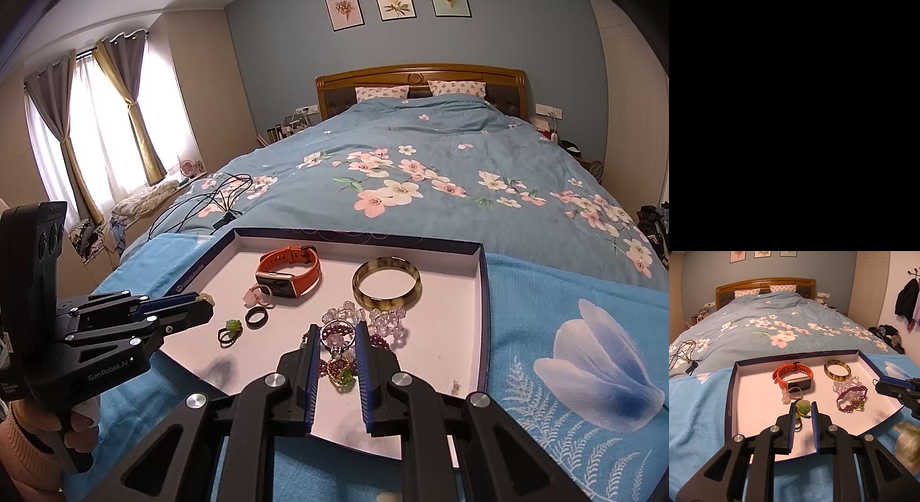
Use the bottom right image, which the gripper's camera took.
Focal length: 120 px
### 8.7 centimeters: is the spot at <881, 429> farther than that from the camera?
yes

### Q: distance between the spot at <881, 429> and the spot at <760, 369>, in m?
0.256 meters

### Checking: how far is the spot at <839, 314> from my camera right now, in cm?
106.3 centimeters

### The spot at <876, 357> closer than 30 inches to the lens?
yes

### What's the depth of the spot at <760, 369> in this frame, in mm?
237 millimeters

